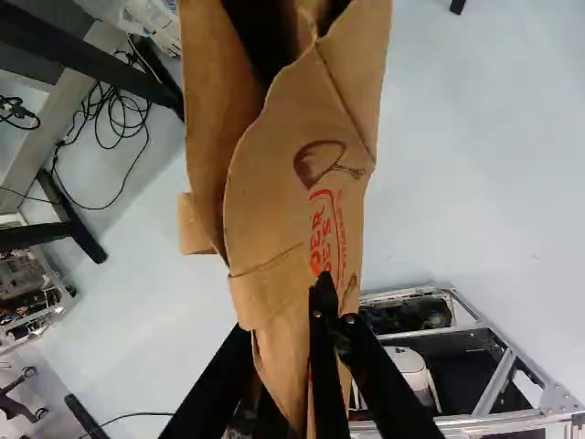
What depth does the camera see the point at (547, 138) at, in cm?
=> 69.8 centimeters
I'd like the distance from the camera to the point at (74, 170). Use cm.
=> 110.8 centimeters
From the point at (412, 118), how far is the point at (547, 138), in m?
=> 0.442 meters
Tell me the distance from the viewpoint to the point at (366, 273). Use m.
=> 0.900 meters
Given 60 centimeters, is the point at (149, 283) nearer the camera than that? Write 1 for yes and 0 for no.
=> 0
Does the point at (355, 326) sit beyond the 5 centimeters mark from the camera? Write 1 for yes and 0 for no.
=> 1
